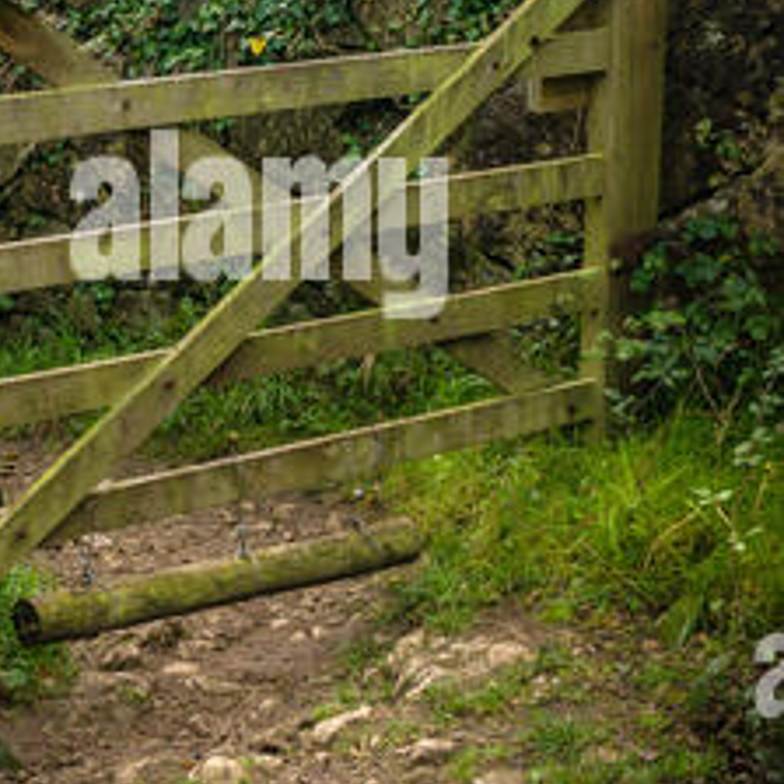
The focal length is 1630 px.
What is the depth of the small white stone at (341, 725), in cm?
446.9
